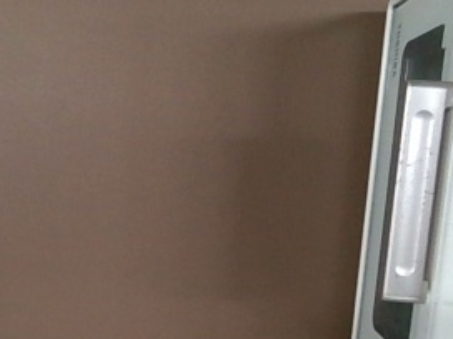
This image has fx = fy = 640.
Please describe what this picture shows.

The picture shows a brown surface with part of a pale appliance, fitted with a dark panel and a handle, along the right edge.

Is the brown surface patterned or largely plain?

The brown surface is largely plain, with soft shadows across it.

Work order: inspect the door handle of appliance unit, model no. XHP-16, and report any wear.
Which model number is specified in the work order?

The specified model number is XHP-16.

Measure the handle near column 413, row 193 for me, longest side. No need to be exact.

Estimated 13 centimetres.

